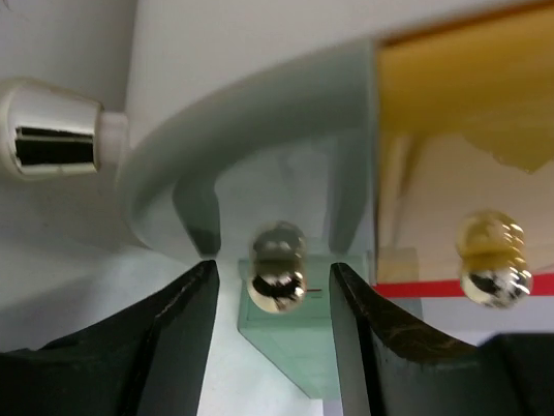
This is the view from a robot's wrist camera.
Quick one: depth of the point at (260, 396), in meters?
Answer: 0.325
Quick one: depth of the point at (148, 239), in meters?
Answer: 0.121
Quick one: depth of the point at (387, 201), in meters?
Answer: 0.098
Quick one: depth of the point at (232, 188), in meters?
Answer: 0.092
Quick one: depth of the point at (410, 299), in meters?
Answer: 0.353
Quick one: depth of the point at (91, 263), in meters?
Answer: 0.142
